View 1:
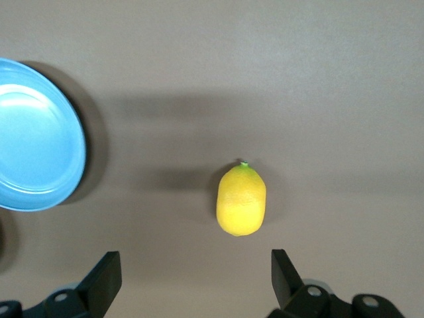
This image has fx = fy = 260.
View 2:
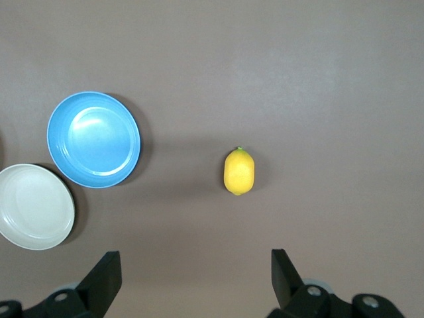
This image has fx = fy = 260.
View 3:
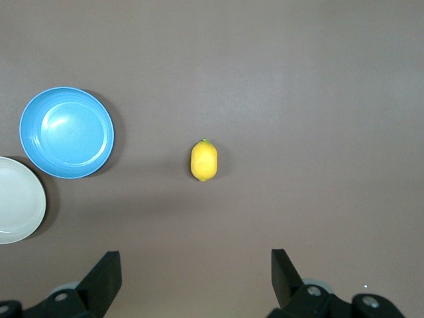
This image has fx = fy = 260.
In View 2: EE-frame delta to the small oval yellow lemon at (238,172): 6.0 centimetres to the right, 0.1 centimetres up, 30.9 centimetres forward.
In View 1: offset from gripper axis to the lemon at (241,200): 4.3 centimetres to the right, 0.1 centimetres up.
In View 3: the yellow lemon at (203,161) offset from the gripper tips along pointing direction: 38.1 centimetres.
